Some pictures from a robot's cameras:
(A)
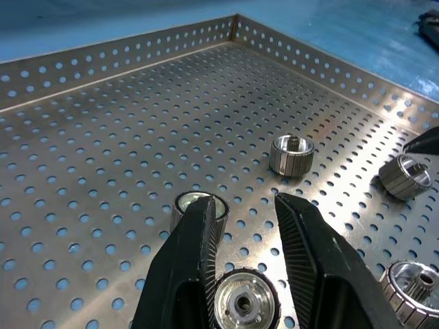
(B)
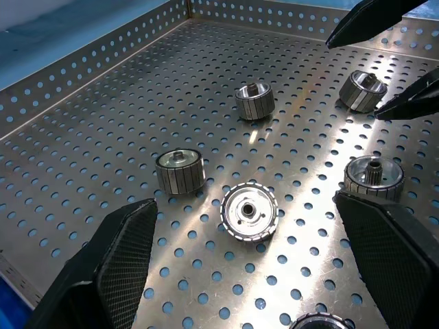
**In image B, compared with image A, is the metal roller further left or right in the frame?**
left

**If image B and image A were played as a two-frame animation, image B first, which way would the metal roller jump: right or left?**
right

